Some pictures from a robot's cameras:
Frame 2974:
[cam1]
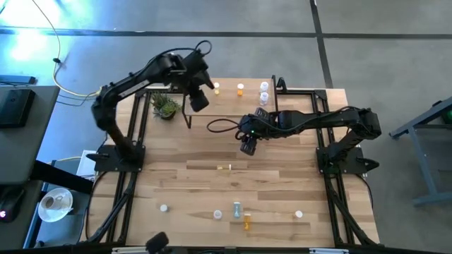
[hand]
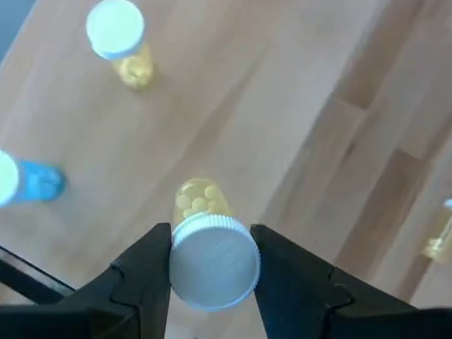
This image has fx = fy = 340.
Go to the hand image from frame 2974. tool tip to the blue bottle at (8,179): 10.4 centimetres
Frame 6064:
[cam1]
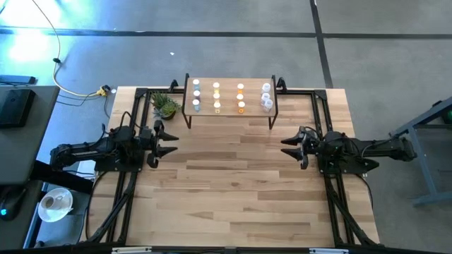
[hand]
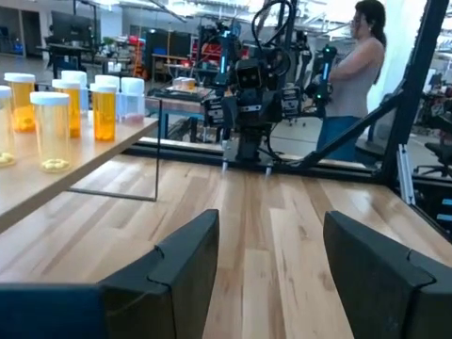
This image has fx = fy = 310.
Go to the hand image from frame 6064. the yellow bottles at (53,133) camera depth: 23.9 centimetres
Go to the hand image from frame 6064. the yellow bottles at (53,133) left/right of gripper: Left
